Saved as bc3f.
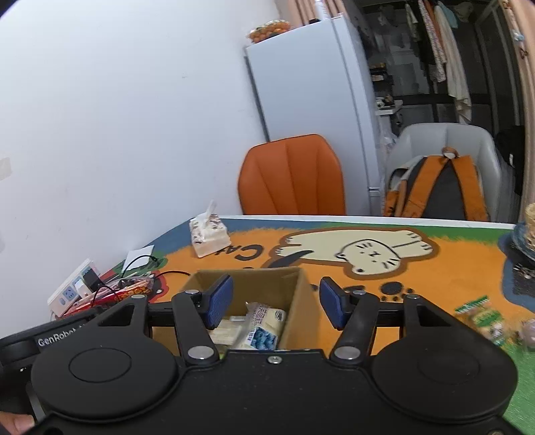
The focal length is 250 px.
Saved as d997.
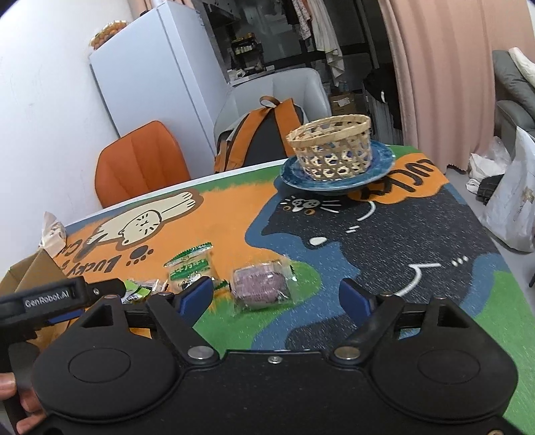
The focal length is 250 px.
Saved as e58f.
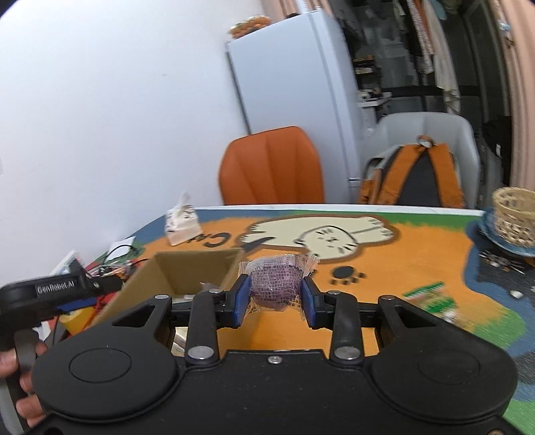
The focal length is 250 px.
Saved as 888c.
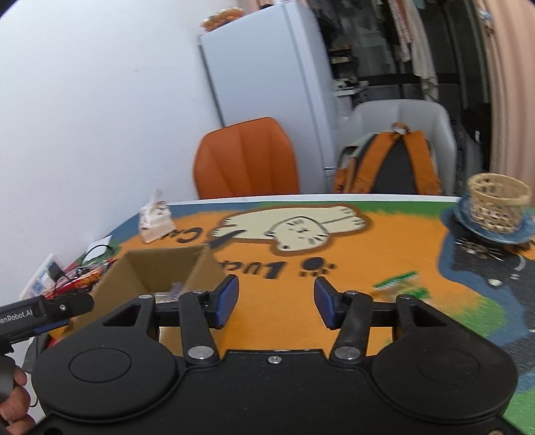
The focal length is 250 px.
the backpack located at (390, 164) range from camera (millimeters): 695
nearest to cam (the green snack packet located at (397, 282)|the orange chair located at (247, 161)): green snack packet
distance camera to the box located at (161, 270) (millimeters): 319
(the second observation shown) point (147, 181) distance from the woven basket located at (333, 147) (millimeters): 1026
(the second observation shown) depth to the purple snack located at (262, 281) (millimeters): 202
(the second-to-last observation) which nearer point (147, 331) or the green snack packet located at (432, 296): point (147, 331)
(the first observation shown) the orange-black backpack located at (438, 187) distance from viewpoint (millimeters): 653
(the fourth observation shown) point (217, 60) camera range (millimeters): 1020
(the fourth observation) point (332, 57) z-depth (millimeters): 2441
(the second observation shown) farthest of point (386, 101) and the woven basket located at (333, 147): point (386, 101)
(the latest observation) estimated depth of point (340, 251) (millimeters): 375
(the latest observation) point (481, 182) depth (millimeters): 312
